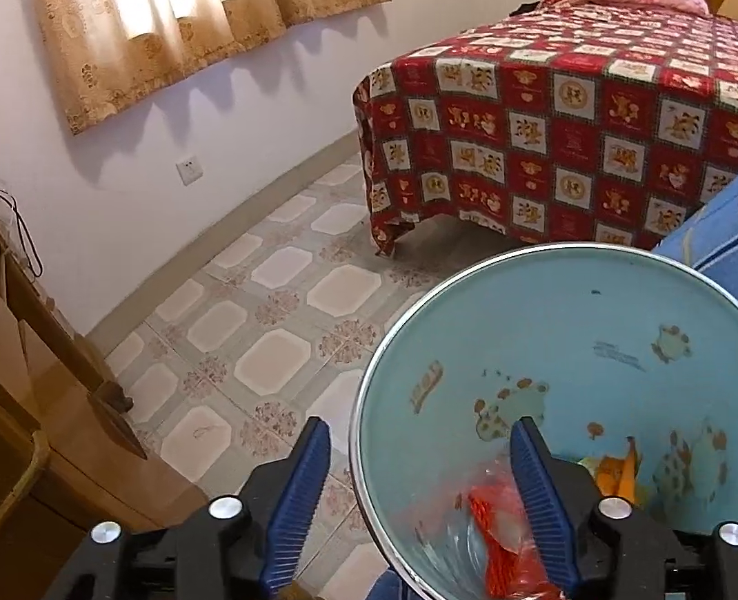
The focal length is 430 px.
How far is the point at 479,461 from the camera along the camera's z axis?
1.093ft

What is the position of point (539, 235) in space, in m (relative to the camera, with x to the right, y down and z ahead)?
(0.381, -0.150, 0.898)

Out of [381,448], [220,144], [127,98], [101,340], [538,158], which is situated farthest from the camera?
[220,144]

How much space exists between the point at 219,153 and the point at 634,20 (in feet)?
5.313

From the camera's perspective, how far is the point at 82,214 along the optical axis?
117.4cm

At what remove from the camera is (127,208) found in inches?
51.41

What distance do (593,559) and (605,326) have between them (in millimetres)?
242

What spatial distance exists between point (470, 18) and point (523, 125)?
87.68 inches

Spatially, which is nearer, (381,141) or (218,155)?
(381,141)

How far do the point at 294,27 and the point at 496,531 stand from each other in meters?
1.874

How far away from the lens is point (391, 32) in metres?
1.921

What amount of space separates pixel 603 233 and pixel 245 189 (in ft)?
4.480

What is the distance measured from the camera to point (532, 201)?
33.68 inches

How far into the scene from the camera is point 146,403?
3.691 ft

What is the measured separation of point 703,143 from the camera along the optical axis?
0.507m

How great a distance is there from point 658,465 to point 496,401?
0.473ft

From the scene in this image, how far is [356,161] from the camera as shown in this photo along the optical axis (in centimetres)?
193.1

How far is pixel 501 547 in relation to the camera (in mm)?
280

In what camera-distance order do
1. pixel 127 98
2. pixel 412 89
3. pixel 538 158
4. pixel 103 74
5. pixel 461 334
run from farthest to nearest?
pixel 127 98 > pixel 103 74 > pixel 412 89 > pixel 538 158 > pixel 461 334

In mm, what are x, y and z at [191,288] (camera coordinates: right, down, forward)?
(-669, -47, 1503)

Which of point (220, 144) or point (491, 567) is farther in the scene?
point (220, 144)

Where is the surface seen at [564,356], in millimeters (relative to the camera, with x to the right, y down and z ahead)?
(145, 42, 293)
